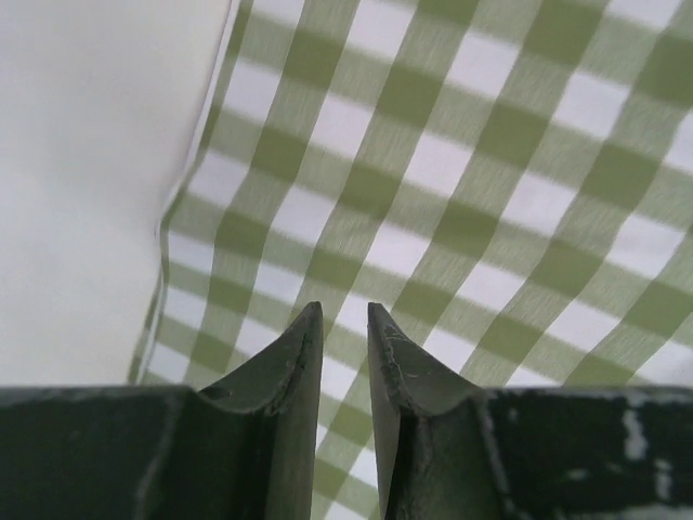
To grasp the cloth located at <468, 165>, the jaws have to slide right.
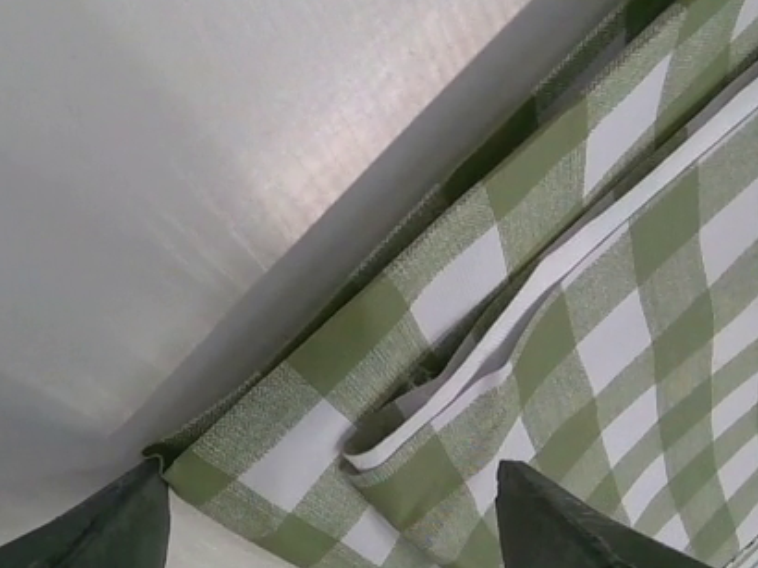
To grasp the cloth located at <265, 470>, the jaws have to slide left.
